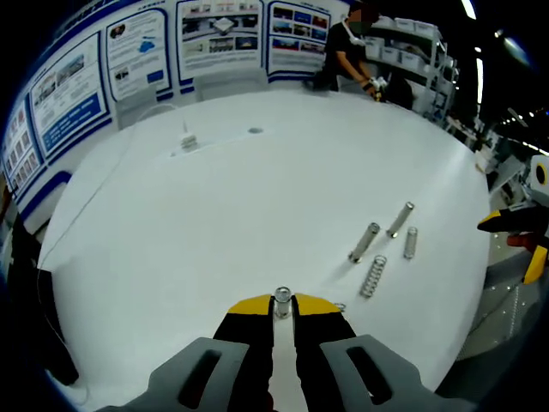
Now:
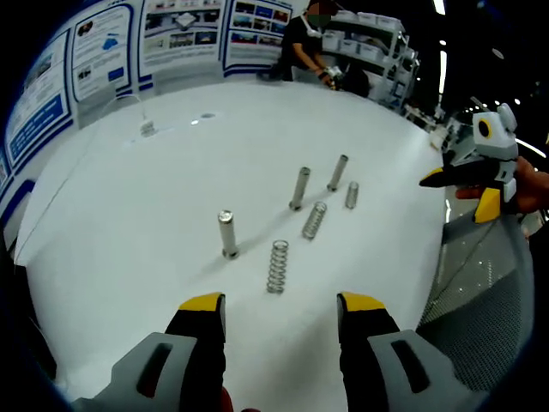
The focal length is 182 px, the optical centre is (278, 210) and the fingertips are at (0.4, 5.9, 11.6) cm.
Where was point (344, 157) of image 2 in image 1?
[408, 206]
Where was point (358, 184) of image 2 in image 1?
[416, 229]
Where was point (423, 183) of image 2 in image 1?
[481, 226]
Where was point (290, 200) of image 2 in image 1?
[350, 252]
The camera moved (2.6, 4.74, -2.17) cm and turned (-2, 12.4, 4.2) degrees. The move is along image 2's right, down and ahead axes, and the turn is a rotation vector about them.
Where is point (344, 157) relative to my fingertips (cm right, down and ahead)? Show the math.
Match in image 1: (408, 206)
Lens distortion: large, but it mostly cancels out here
With the camera's turn undone = (408, 206) rotated by (2, -12.4, -4.2) degrees = (355, 193)
Parallax in y = 193 - 157 = 36 px
Pixels from centre = 193 - 210 = -17 px
Depth = (focal length * move down - pixels from centre * move ahead) / parallax = (182 * 4.74 - (-17) * (-2.17)) / 36 = (862.68 - 36.89) / 36 = 825.79 / 36 = 22.9 cm
Right of the camera ≈ 9.0 cm
Down from the camera ≈ -7.2 cm
Offset = (right, down, depth) - fingertips = (9.0, -7.2, 22.9) - (0.4, 5.9, 11.6) = (8.6, -13.1, 11.3) cm
Between the fingers? no
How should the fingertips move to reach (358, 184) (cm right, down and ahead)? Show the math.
Match in image 1: (416, 229)
Lens distortion: too large to triangulate
Estimated depth ≈ 26.7 cm
Right of the camera ≈ 12.7 cm
Down from the camera ≈ -4.0 cm
Offset = (right, down, depth) - fingertips = (12.7, -4.0, 26.7) - (0.4, 5.9, 11.6) = (12.3, -9.9, 15.1) cm
Between the fingers? no
